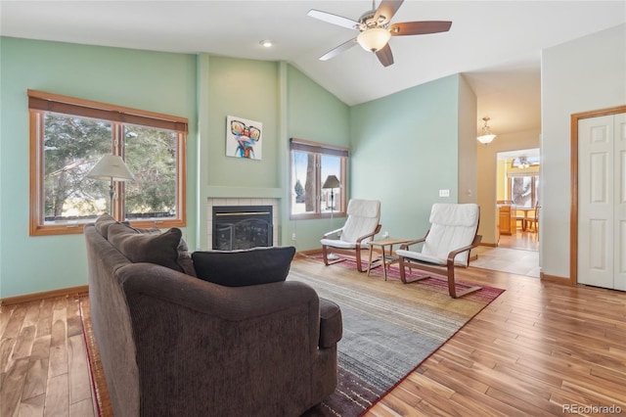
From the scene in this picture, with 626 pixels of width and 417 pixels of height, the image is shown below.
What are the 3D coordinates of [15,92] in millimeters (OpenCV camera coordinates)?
(-3043, -1184, 2877)

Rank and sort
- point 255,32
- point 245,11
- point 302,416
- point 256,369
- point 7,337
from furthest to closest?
point 255,32, point 245,11, point 7,337, point 302,416, point 256,369

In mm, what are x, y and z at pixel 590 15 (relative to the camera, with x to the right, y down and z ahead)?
(2989, -2082, 3035)

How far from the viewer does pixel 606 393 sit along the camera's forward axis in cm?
152

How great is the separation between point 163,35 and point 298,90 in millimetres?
2402

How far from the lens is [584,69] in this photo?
10.8ft

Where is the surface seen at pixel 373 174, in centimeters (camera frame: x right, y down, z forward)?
(120, -67, 560)

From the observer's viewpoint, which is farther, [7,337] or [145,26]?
[145,26]

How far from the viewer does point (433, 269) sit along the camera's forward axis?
3102 mm

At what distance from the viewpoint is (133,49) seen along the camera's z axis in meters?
3.56

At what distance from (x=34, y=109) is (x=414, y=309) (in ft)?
14.3

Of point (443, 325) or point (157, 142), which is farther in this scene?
point (157, 142)

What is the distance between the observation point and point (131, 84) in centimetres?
357

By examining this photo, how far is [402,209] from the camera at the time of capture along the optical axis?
5098 millimetres

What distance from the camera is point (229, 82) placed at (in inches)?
174

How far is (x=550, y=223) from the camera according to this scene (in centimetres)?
357

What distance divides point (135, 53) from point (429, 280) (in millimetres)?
4740

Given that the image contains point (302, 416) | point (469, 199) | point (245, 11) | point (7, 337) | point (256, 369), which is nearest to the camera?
point (256, 369)

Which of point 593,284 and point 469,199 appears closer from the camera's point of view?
point 593,284

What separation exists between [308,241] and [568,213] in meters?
3.78

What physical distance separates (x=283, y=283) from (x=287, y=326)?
0.61ft

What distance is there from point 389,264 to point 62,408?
3.73 meters

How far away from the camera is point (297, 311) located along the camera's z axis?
1252 mm
